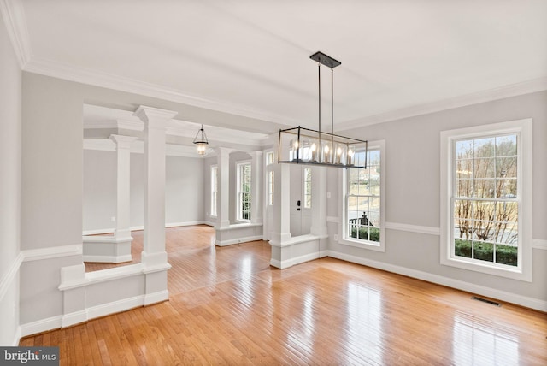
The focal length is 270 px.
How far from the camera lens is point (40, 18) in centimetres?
207

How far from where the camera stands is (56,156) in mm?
2828

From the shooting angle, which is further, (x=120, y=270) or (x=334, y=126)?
(x=334, y=126)

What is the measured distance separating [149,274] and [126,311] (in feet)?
1.52

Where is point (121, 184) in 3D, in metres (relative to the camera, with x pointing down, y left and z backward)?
(0.03, 3.03, -5.36)

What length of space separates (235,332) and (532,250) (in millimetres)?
3674

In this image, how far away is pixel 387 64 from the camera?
2.84 meters

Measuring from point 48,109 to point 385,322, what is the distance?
14.0 feet

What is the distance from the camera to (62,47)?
97.7 inches

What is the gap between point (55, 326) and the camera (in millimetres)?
2791

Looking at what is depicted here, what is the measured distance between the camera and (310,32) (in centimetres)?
224

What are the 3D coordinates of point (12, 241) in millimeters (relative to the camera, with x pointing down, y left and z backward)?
(495, 2209, -2273)

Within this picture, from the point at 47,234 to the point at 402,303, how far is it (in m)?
4.18

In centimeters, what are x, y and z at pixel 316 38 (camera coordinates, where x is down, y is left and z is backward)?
(-125, -37, -232)

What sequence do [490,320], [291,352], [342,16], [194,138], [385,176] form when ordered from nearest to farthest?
[342,16] < [291,352] < [490,320] < [385,176] < [194,138]

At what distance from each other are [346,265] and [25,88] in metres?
5.18

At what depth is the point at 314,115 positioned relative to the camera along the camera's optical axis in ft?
15.9

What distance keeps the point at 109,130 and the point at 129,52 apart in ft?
10.8

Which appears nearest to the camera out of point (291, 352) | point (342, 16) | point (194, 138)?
point (342, 16)

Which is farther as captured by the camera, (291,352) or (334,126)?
(334,126)

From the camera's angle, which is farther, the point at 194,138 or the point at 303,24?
the point at 194,138

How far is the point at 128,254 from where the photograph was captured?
17.7 ft

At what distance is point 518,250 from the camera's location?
3420 mm
